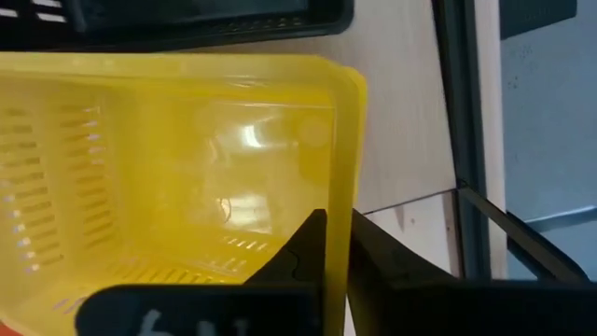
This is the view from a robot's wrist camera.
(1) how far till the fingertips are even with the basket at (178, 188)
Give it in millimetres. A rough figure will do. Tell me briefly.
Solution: About 62 mm.
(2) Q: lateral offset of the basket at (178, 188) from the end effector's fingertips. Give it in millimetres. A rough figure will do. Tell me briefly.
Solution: Approximately 82 mm left.
